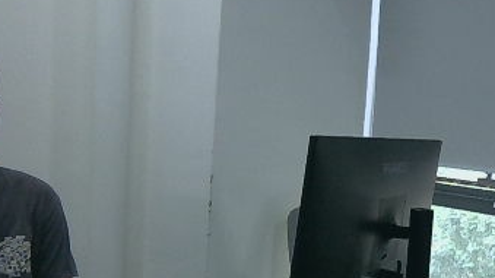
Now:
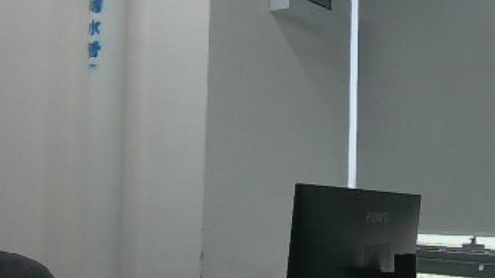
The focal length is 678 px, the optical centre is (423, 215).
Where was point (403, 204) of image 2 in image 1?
[422, 152]
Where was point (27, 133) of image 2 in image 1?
[33, 38]
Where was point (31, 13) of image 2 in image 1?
out of view
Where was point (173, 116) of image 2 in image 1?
[185, 29]
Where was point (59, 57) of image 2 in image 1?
out of view
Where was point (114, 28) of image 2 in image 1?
out of view
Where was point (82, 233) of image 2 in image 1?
[90, 146]
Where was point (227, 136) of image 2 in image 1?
[240, 55]
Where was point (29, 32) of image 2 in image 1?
out of view
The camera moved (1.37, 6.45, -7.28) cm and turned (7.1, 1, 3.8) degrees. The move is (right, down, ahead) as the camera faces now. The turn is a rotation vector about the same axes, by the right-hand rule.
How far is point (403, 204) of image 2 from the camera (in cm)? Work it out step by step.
Same point in image 1: (422, 152)
Lens distortion: small
Without the rotation = (422, 152) rotated by (-7.1, -1, -3.8) degrees = (409, 237)
Disparity in y = 237 - 204 = 33 px
Pixels from centre = 237 - 215 = 22 px
Depth = (focal length × move down - pixels from centre × move ahead) / disparity = (678 × 6.45 - 22 × (-7.28)) / 33 = (4373.1 - (-160.16)) / 33 = 4533.26 / 33 = 137.4 cm
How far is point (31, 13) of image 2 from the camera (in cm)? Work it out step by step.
Same point in image 1: out of view, so can't triangulate
Depth ≈ 239.2 cm
